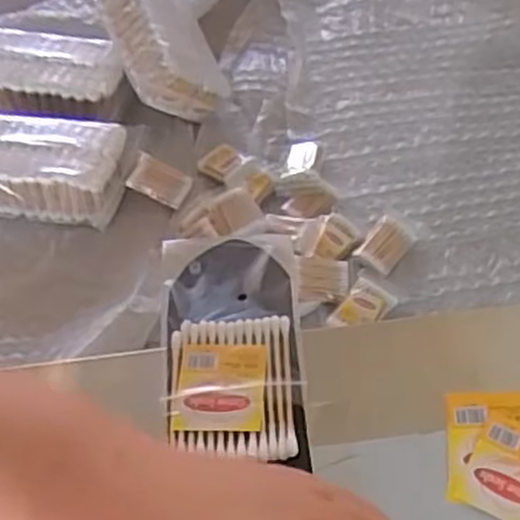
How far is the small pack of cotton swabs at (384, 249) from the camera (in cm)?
93.4
